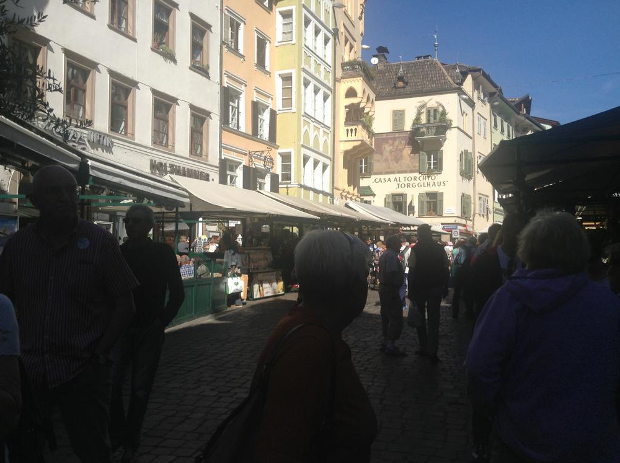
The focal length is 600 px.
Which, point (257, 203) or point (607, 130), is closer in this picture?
point (607, 130)

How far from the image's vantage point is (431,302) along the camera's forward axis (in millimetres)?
7923

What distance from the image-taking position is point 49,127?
13860mm

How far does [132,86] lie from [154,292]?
14.8m

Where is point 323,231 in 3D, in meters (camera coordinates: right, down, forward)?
(0.05, 0.00, 2.04)

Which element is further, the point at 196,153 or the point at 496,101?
the point at 496,101

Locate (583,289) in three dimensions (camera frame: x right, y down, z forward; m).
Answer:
(1.03, 0.22, 2.25)

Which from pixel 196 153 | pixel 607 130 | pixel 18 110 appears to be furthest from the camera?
pixel 196 153

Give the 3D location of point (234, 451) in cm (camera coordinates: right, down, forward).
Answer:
(-22, 63, 171)

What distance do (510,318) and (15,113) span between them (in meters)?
9.12

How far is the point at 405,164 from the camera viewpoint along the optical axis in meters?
46.7

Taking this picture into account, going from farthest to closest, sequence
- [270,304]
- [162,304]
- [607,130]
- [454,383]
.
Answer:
[270,304], [454,383], [607,130], [162,304]

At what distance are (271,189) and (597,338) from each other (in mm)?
24172

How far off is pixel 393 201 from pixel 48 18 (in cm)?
3521

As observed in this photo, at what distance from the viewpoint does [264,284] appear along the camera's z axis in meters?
16.5

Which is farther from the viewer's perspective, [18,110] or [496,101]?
[496,101]

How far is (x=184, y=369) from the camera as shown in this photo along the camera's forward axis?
7531 mm

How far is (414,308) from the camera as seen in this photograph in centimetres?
801

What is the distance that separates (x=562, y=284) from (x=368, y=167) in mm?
42650

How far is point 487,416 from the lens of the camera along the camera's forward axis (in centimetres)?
243

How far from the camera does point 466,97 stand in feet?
148

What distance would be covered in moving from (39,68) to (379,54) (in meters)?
44.0

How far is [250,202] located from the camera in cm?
1583
